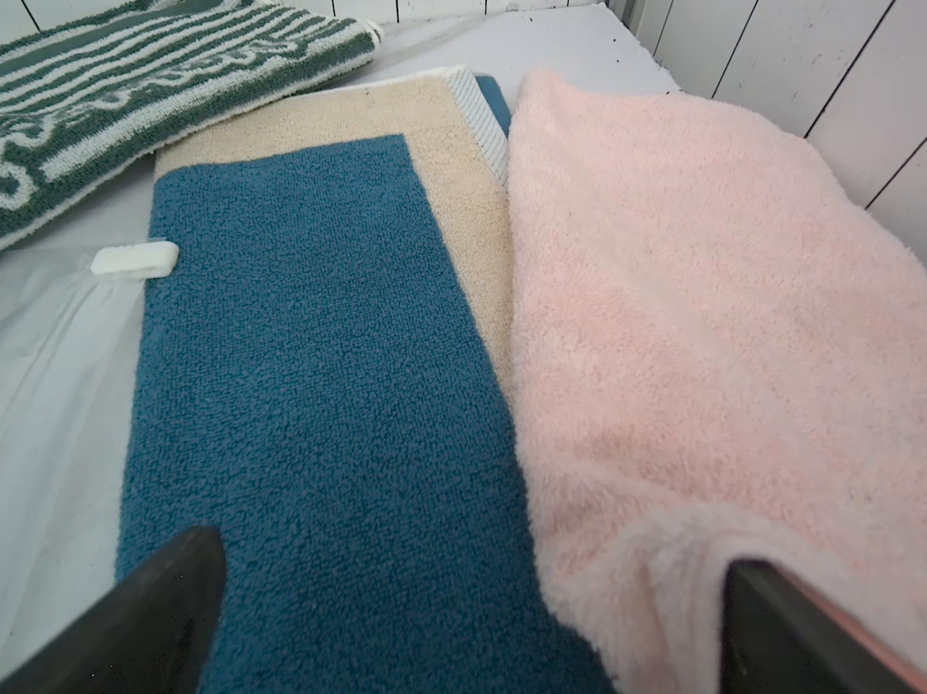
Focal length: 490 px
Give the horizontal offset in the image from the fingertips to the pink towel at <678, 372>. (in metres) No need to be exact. Right: 0.07 m
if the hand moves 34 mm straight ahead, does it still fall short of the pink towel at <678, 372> Yes
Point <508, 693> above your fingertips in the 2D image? No
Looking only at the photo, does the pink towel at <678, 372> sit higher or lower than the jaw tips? Higher
